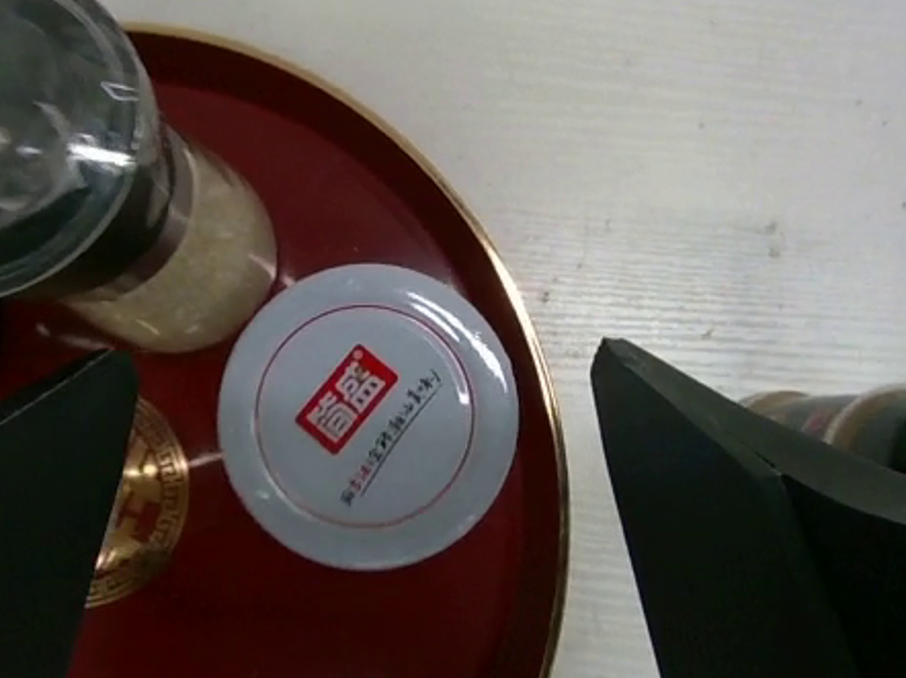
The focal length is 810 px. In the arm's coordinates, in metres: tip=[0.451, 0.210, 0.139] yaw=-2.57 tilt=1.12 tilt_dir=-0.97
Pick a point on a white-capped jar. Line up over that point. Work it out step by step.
White-capped jar: pixel (367, 416)
Going straight down, the gripper lands at: (369, 372)
Error right in the image ≈ 0.000 m
Error up in the image ≈ -0.009 m
Image right, in the arm's axes = (cos(yaw), sin(yaw)) = (cos(-2.57), sin(-2.57)) = (-0.841, -0.541)
Image up, in the arm's axes = (-sin(yaw), cos(yaw)) = (0.541, -0.841)
Move = error right × image right + error up × image up = 0.000 × (-0.841, -0.541) + (-0.009) × (0.541, -0.841) = (-0.005, 0.008) m
Goal = tip + move = (0.451, 0.210) + (-0.005, 0.008) = (0.446, 0.218) m
Length of the move = √((-0.005)² + 0.008²) = 0.009 m
Lined up before moving (within 0.02 m)? 0.009 < 0.02, so yes
